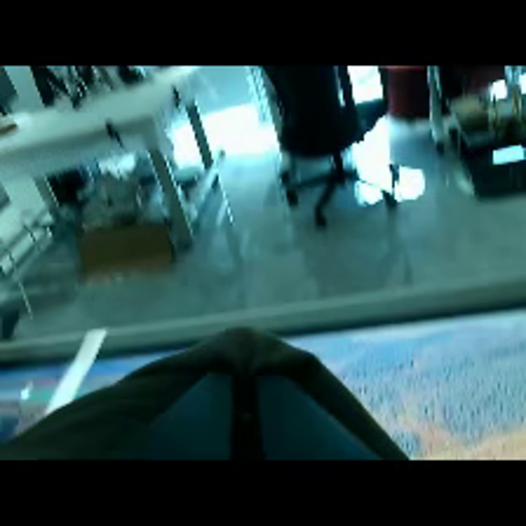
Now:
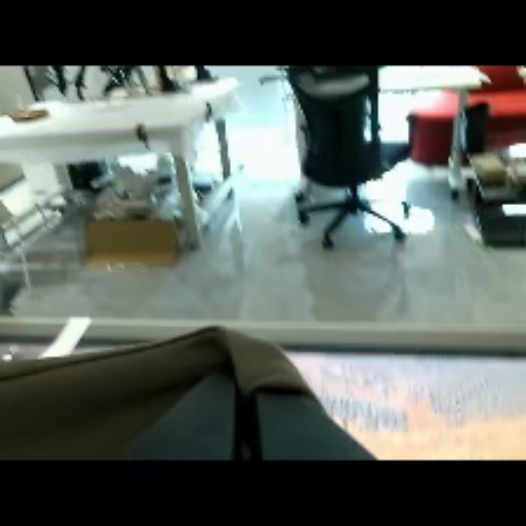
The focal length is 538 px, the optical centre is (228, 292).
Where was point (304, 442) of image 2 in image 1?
on the gripper
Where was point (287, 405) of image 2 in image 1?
on the gripper
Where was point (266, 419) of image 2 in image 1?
on the gripper
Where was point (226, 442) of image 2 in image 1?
on the gripper
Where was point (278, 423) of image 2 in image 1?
on the gripper
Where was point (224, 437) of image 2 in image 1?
on the gripper
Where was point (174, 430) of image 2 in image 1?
on the gripper
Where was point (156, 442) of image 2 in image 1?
on the gripper
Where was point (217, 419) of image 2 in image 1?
on the gripper
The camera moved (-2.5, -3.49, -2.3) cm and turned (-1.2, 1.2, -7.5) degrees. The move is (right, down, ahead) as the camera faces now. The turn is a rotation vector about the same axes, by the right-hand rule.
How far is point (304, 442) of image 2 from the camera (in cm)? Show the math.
In image 1: it moves with the camera, so can't triangulate
Depth ≈ 10.8 cm
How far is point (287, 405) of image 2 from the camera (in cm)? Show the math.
In image 1: it moves with the camera, so can't triangulate
Depth ≈ 12.6 cm
